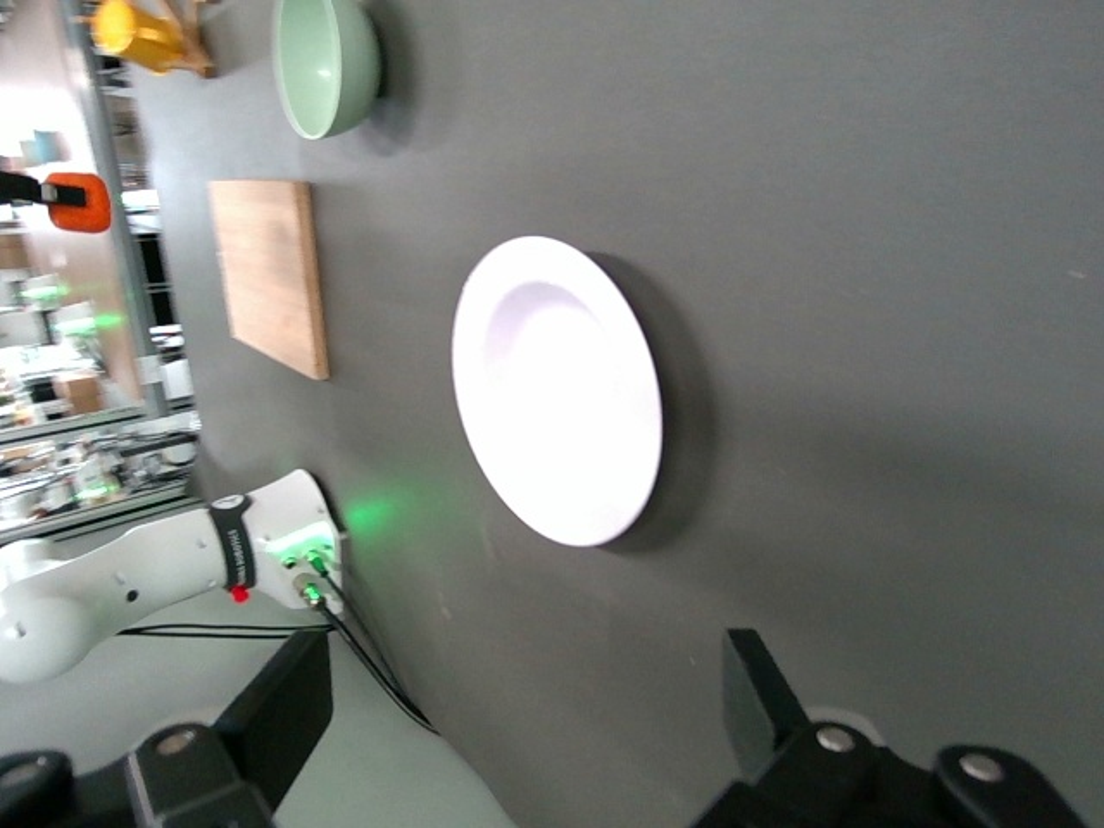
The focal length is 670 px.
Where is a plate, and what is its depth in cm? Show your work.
Pixel: (556, 390)
Endpoints: (522, 238), (593, 546)
Apparent size = sqrt((593 - 522)**2 + (546 - 238)**2) = 316 px
Real size ~ 21.6 cm
Distance from the camera = focal length * real size / apparent size = 670 * 21.6 / 316 = 45.8 cm
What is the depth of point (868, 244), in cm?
31.4
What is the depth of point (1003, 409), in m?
0.287
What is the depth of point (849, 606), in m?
0.364
